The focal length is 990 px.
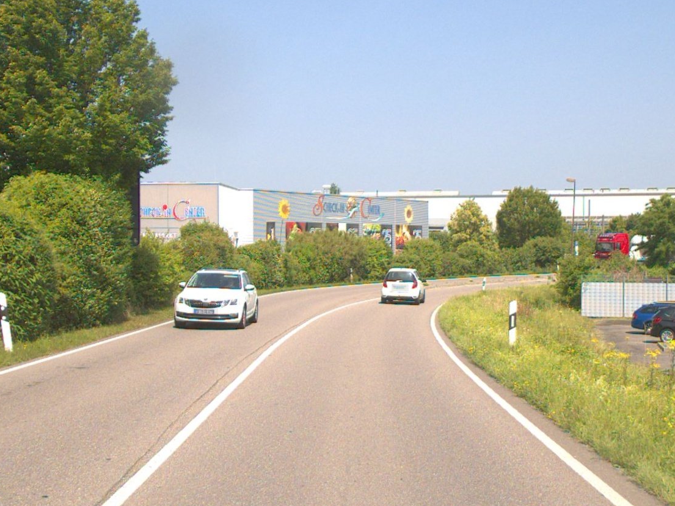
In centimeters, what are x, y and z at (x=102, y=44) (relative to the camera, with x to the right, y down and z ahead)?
(-588, -498, 2494)

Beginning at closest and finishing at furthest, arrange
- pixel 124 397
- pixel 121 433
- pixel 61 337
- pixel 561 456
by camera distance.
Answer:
pixel 561 456, pixel 121 433, pixel 124 397, pixel 61 337

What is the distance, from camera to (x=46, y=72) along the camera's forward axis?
81.0 feet

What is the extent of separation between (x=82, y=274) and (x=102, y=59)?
5.95 metres

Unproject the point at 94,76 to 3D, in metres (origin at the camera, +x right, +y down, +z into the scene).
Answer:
(-6.18, -4.28, 25.40)

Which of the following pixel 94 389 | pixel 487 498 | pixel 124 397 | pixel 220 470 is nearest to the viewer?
pixel 487 498

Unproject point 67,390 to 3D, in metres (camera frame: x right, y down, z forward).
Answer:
(-3.46, 1.68, 12.73)

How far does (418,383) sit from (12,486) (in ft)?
25.4

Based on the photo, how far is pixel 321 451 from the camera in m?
8.66

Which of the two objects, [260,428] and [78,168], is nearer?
[260,428]

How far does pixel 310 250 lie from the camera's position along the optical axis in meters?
62.8

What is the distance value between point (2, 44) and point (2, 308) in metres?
9.46

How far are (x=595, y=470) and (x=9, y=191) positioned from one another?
59.2 ft

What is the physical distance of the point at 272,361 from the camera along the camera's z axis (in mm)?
16869

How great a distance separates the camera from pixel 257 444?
890 centimetres

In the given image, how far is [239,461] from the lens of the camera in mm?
8130

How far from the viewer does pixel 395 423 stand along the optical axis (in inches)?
399

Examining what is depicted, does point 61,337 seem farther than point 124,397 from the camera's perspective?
Yes

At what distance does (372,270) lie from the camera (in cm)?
7243

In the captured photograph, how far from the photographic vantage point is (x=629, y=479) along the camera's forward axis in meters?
7.45

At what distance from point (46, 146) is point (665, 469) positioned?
18912 mm

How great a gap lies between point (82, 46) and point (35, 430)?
1670 cm

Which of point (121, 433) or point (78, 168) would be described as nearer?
point (121, 433)
